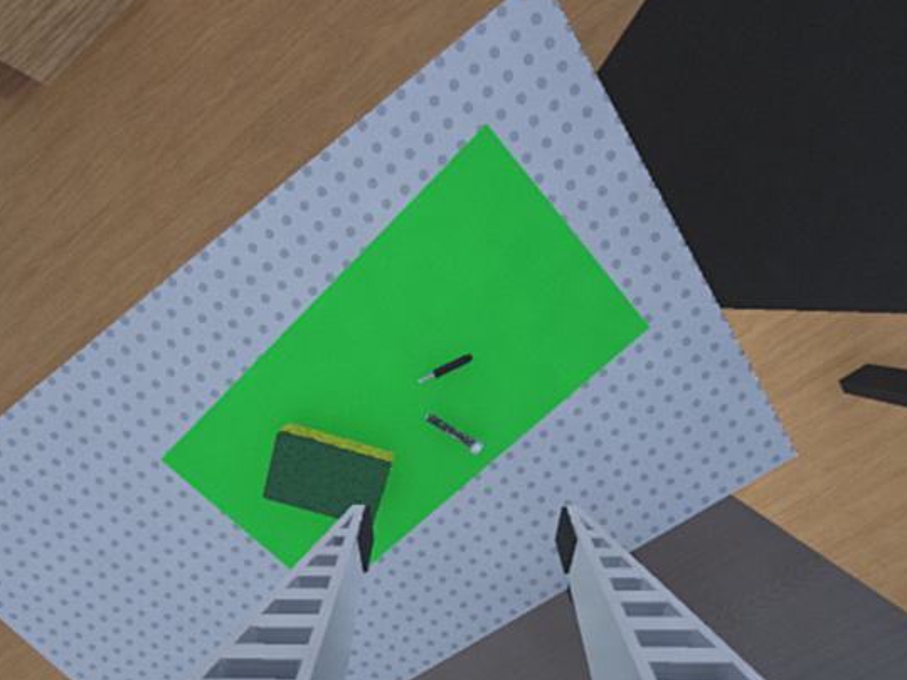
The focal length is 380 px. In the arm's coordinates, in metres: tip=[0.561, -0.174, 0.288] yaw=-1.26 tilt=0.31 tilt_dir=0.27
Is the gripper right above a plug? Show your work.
Plug: pixel (448, 367)
Where the gripper would land: (451, 380)
Gap right in the picture ≈ -0.003 m
Gap up in the picture ≈ 0.014 m
Picture right, in the arm's axes = (cos(yaw), sin(yaw)) = (cos(-1.26), sin(-1.26)) = (0.306, -0.952)
Picture up, in the arm's axes = (-sin(yaw), cos(yaw)) = (0.952, 0.306)
Move = gap right × picture right + gap up × picture up = -0.003 × (0.306, -0.952) + 0.014 × (0.952, 0.306) = (0.012, 0.007) m
New position = tip + move = (0.561, -0.174) + (0.012, 0.007) = (0.573, -0.167) m
Length of the move = √(0.012² + 0.007²) = 0.014 m
Lined up (within 0.02 m)? 0.014 < 0.02, so yes
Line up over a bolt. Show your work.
Bolt: pixel (455, 433)
Where the gripper would land: (451, 380)
Gap right in the picture ≈ 0.003 m
Gap up in the picture ≈ -0.052 m
Picture right, in the arm's axes = (cos(yaw), sin(yaw)) = (cos(-1.26), sin(-1.26)) = (0.306, -0.952)
Picture up, in the arm's axes = (-sin(yaw), cos(yaw)) = (0.952, 0.306)
Move = gap right × picture right + gap up × picture up = 0.003 × (0.306, -0.952) + (-0.052) × (0.952, 0.306) = (-0.049, -0.019) m
New position = tip + move = (0.561, -0.174) + (-0.049, -0.019) = (0.512, -0.193) m
Length of the move = √((-0.049)² + (-0.019)²) = 0.053 m
Lined up to begin with (within 0.02 m)? 0.053 ≥ 0.02, so no
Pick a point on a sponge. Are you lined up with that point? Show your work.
Sponge: pixel (325, 472)
Where the gripper would land: (451, 380)
Gap right in the picture ≈ -0.123 m
Gap up in the picture ≈ -0.085 m
Picture right, in the arm's axes = (cos(yaw), sin(yaw)) = (cos(-1.26), sin(-1.26)) = (0.306, -0.952)
Picture up, in the arm's axes = (-sin(yaw), cos(yaw)) = (0.952, 0.306)
Move = gap right × picture right + gap up × picture up = -0.123 × (0.306, -0.952) + (-0.085) × (0.952, 0.306) = (-0.119, 0.091) m
New position = tip + move = (0.561, -0.174) + (-0.119, 0.091) = (0.442, -0.083) m
Length of the move = √((-0.119)² + 0.091²) = 0.150 m
Lined up (within 0.02 m)? 0.150 ≥ 0.02, so no
